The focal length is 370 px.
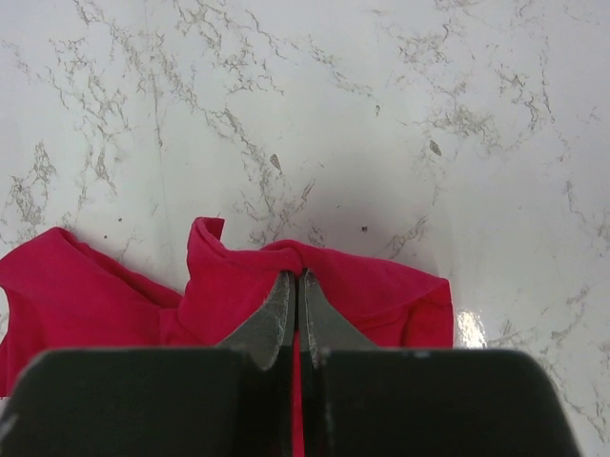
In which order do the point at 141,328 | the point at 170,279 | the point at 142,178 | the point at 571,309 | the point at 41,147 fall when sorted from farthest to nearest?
the point at 41,147
the point at 142,178
the point at 170,279
the point at 141,328
the point at 571,309

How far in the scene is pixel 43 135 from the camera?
1.322 ft

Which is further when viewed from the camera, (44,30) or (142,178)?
(44,30)

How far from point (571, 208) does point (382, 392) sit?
10.93 inches

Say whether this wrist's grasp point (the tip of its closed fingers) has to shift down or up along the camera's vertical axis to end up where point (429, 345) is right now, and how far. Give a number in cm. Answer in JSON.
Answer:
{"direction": "down", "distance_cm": 5.6}

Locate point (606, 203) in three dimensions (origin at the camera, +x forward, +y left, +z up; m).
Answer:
(0.242, -0.199, 0.017)

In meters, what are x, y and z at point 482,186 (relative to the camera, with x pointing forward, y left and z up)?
(0.265, -0.129, 0.031)

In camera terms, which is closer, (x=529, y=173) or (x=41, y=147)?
(x=529, y=173)

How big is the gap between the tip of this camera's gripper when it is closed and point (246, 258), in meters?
0.033

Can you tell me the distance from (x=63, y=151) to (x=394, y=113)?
0.341 meters

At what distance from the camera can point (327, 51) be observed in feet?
1.037

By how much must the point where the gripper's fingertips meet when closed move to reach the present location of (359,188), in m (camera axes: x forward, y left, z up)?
(0.142, -0.046, 0.052)

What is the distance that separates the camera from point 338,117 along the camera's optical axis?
0.305 meters

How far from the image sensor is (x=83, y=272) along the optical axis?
32.6 centimetres

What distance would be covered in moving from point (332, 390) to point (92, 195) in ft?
1.321

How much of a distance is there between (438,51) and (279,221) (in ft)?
0.600

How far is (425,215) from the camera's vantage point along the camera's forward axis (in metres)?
0.274

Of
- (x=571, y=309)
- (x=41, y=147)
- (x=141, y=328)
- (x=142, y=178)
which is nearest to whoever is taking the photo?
(x=571, y=309)

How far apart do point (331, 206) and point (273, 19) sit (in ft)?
0.604

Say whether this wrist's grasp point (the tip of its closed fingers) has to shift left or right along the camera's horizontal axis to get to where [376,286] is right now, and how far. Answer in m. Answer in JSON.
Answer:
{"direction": "right", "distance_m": 0.045}

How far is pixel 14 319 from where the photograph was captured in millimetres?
351

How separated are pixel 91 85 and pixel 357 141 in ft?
0.973

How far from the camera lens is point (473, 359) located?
0.034 meters

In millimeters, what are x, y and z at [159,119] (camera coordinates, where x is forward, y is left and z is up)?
(359, 139, 107)

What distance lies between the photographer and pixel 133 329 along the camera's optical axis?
0.993ft

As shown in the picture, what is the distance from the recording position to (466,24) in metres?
0.284

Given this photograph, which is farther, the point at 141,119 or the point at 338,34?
the point at 141,119
